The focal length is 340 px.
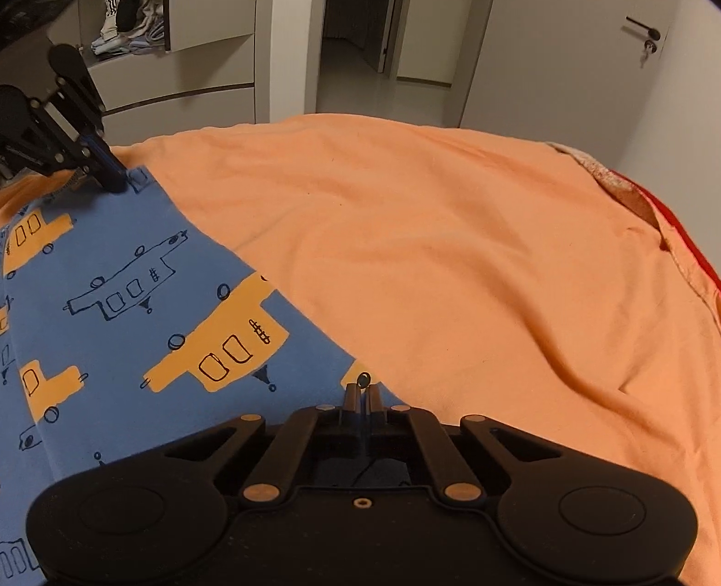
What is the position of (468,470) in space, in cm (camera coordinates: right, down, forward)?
(2.2, 3.6, 6.1)

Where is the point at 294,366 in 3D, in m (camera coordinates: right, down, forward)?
(-0.036, 0.039, 0.180)

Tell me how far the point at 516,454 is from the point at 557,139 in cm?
182.2

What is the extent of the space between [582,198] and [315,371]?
0.342 metres

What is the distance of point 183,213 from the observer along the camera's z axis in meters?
0.259

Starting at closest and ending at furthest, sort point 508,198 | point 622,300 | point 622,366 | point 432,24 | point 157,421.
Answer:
1. point 157,421
2. point 622,366
3. point 622,300
4. point 508,198
5. point 432,24

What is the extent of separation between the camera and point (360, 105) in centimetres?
210.2

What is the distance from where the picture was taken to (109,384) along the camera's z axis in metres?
0.161

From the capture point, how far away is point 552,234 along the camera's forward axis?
0.272 metres

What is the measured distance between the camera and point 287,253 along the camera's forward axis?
234 mm

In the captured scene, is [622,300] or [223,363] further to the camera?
[622,300]

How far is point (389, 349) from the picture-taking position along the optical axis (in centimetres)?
19.2

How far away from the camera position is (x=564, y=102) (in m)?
1.279

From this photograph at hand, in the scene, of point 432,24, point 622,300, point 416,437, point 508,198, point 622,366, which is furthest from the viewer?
point 432,24

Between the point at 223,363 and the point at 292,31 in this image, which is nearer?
the point at 223,363

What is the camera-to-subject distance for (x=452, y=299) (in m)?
0.212

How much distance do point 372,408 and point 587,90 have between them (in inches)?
69.88

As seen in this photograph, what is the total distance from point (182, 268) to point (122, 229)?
0.311 feet

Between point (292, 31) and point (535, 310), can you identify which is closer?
point (535, 310)

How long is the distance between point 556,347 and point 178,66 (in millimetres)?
1756

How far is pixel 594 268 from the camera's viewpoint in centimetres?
25.2

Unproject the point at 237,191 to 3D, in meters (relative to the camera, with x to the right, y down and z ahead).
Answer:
(-0.108, -0.089, 0.279)

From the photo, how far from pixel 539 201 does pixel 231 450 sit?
13.34 inches
